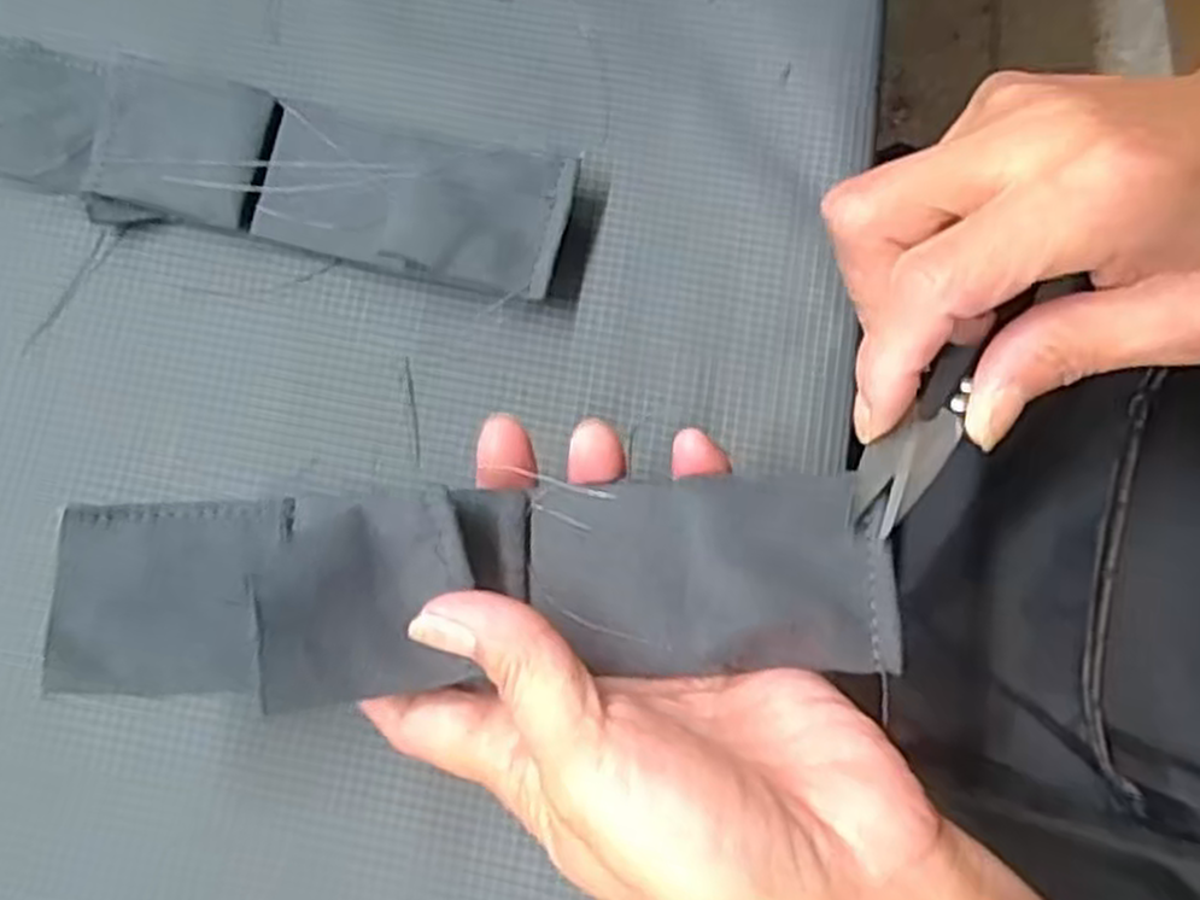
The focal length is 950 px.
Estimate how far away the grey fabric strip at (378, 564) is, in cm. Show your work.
Endpoints: (46, 618), (892, 580)
Real size ≈ 19.3 cm
Apparent size = √((892 − 46)² + (618 − 580)²) = 847 px
Distance from the camera = focal length × real size ÷ apparent size = 950 × 19.3 ÷ 847 = 21.6 cm
